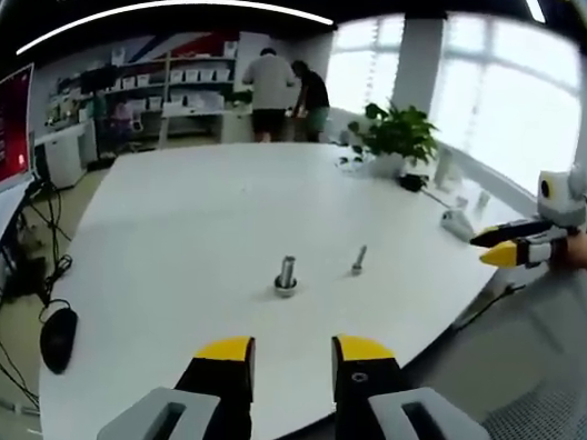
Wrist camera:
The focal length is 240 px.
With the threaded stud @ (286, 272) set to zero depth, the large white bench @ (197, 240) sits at ten centimetres.
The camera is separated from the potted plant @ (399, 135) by eighty-seven centimetres.
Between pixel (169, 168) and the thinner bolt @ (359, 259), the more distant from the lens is pixel (169, 168).
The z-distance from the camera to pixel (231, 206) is fifty-eight centimetres.
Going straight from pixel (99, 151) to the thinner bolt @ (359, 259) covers four hundred twenty-eight centimetres.
